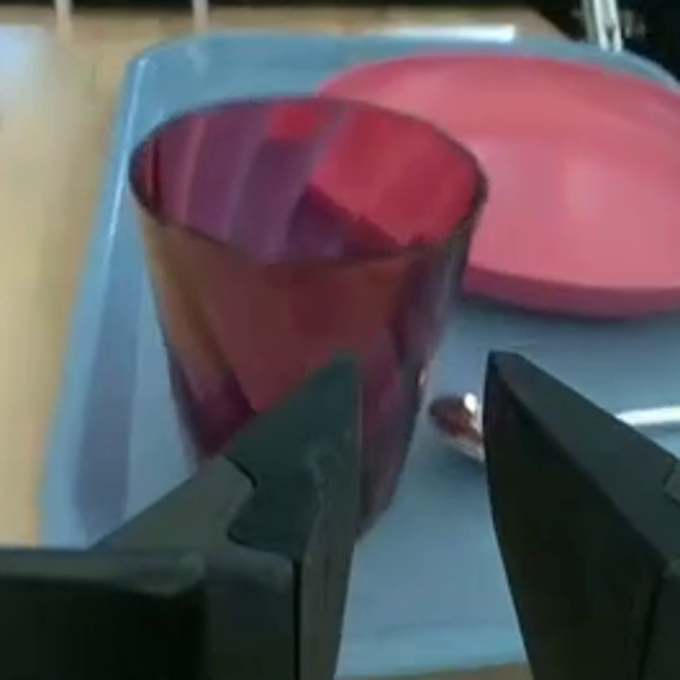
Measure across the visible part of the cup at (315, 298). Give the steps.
True span ≈ 7.8 cm
Opposite edges: (144, 245), (441, 337)
Span in pixels = sqrt((441 - 144)^2 + (337 - 245)^2) = 311 px
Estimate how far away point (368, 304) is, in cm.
19.2
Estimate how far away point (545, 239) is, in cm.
42.1
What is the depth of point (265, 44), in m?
0.588
